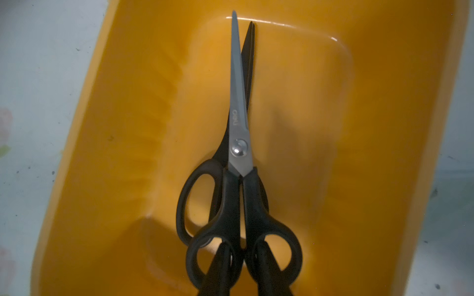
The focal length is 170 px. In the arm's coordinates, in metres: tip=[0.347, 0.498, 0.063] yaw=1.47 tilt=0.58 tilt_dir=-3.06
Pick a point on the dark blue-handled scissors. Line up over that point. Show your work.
Dark blue-handled scissors: pixel (239, 174)
Where the gripper would land: (238, 246)
Offset right in the picture: about 0.002 m
Offset up in the picture: about 0.038 m
Picture right, in the arm's axes = (cos(yaw), sin(yaw)) = (cos(1.47), sin(1.47)) = (0.101, 0.995)
Picture up, in the arm's axes = (-sin(yaw), cos(yaw)) = (-0.995, 0.101)
Move = offset right * picture right + offset up * picture up = 0.002 * (0.101, 0.995) + 0.038 * (-0.995, 0.101) = (-0.038, 0.006) m
New position = tip + move = (0.347, 0.498) + (-0.038, 0.006) = (0.309, 0.504) m
Length of the move = sqrt((-0.038)^2 + 0.006^2) = 0.038 m
Lined up already (within 0.02 m)? 0.038 >= 0.02, so no
